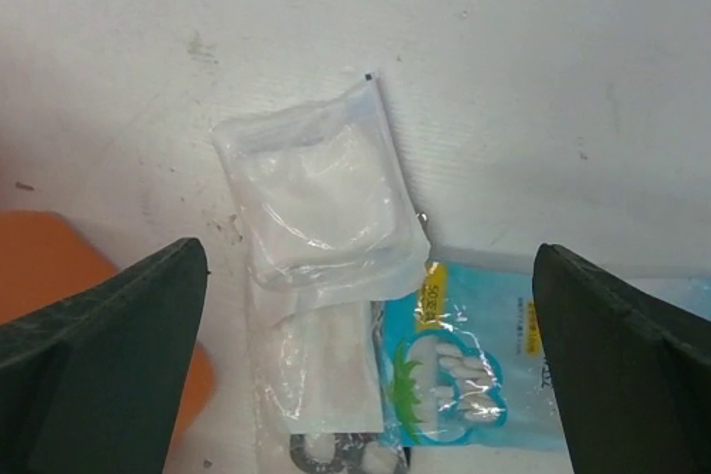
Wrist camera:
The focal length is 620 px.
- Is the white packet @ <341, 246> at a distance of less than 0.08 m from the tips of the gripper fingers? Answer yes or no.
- no
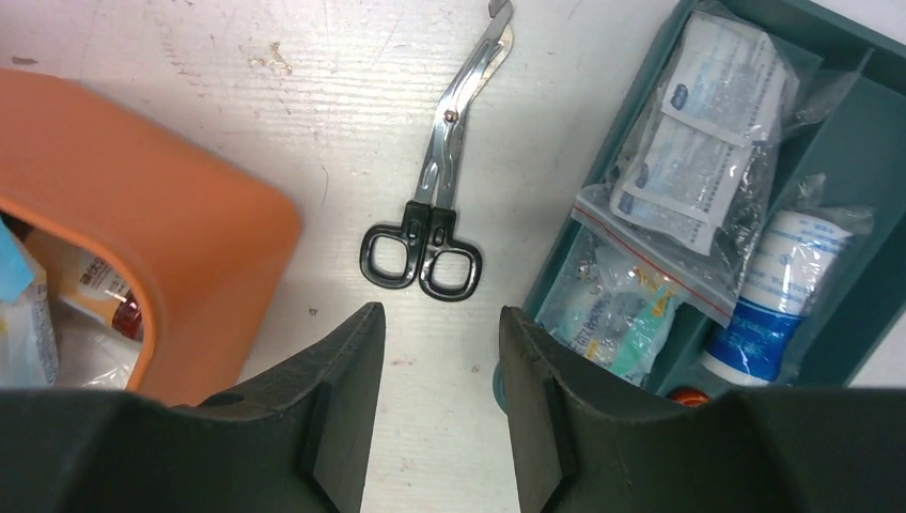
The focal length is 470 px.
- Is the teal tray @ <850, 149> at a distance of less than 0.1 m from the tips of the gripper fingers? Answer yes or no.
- no
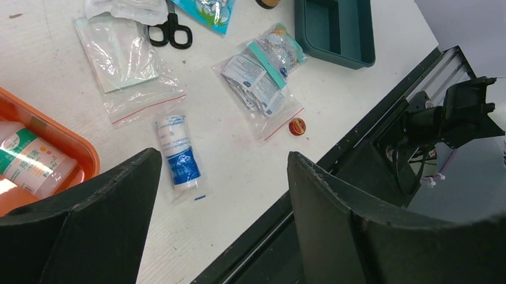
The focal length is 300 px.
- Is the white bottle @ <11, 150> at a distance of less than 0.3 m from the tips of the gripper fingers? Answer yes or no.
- yes
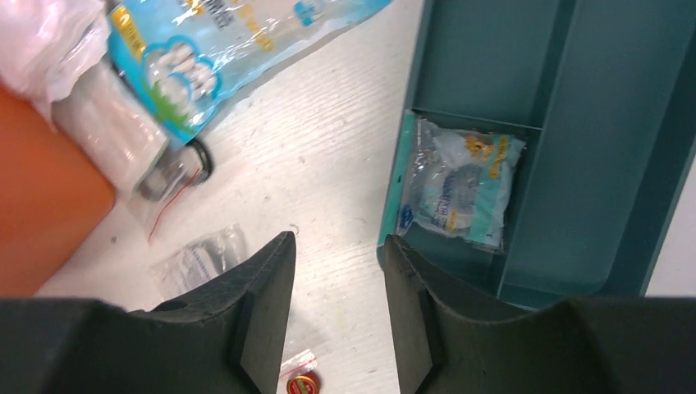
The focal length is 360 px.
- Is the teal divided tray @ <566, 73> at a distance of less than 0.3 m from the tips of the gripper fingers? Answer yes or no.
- yes
